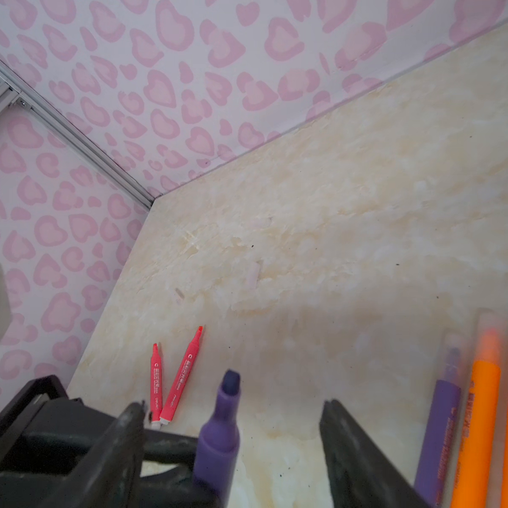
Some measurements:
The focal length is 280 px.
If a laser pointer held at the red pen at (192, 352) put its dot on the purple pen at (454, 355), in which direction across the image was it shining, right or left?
Right
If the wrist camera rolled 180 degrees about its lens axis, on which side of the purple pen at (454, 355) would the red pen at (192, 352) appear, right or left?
Right
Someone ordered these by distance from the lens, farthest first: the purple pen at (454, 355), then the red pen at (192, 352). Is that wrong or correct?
Wrong
